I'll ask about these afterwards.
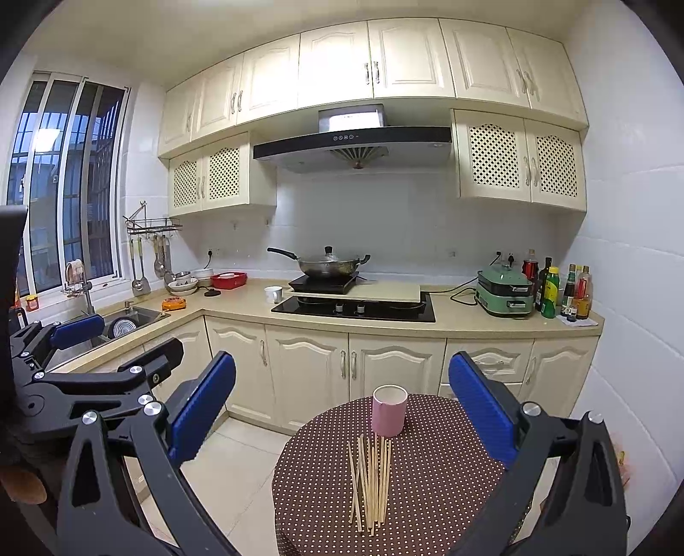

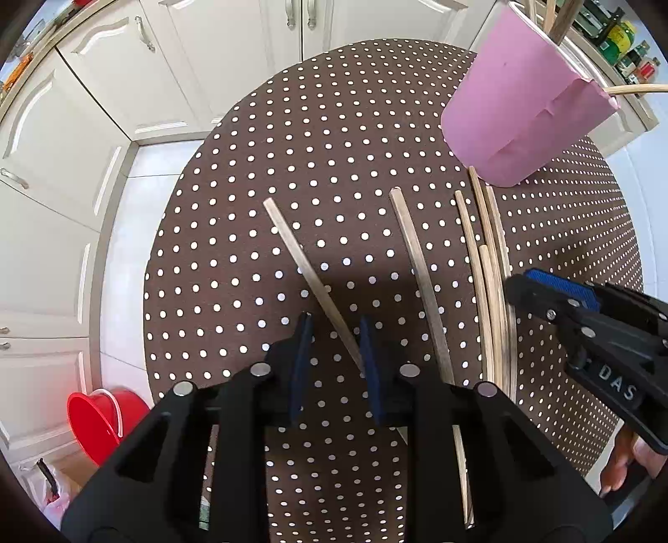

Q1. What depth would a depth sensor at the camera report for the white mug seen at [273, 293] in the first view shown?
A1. Approx. 1.32 m

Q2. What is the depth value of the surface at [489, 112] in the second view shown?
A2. Approx. 0.11 m

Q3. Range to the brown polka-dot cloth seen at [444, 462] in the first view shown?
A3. Approx. 0.44 m

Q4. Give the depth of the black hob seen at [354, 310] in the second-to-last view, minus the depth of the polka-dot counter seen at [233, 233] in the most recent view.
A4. 1.07 m

